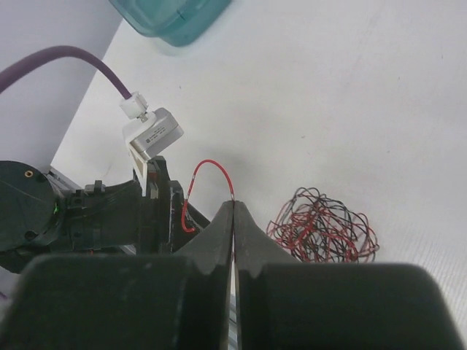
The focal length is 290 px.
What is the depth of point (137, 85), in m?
0.63
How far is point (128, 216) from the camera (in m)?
0.26
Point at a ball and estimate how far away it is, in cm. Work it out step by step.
Location: (325, 233)
Endpoints: (281, 209), (373, 259)
Apparent size = √((373 − 281)² + (259 − 209)²) = 105 px
True size ≈ 13.0 cm
Distance from the camera = focal length × true size / apparent size = 290 × 13.0 / 105 = 35.9 cm
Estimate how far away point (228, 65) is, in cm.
52.6
